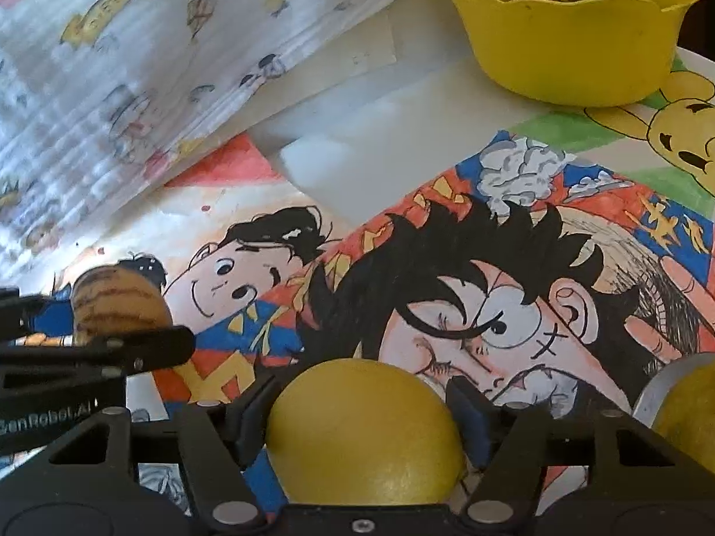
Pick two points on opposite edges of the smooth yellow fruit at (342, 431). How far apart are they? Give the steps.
True span ≈ 5.0 cm
Endpoints: (267, 431), (459, 433)
Apparent span = √((459 − 267)² + (433 − 431)²) = 192 px
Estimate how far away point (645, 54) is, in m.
0.215
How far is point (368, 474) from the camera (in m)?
0.097
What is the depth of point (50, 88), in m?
0.194
